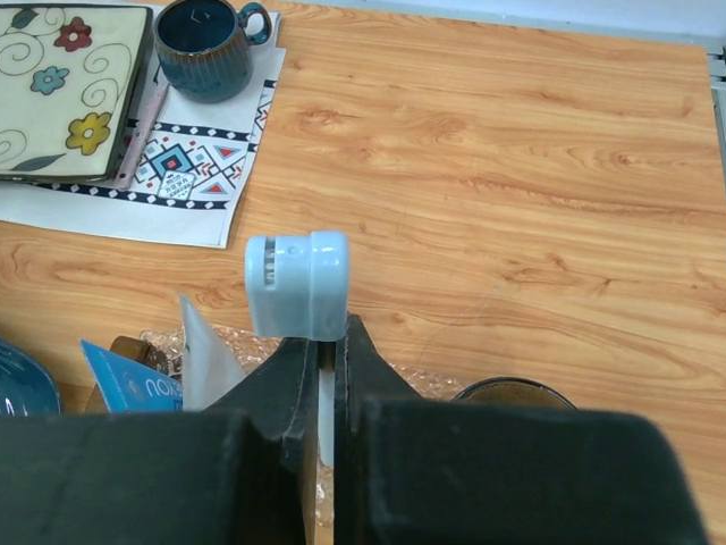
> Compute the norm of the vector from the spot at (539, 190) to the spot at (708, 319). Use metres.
0.160 meters.
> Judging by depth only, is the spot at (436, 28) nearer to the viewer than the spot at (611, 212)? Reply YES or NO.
NO.
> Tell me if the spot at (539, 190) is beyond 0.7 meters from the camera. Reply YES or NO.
NO.
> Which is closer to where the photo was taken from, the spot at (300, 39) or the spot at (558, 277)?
The spot at (558, 277).
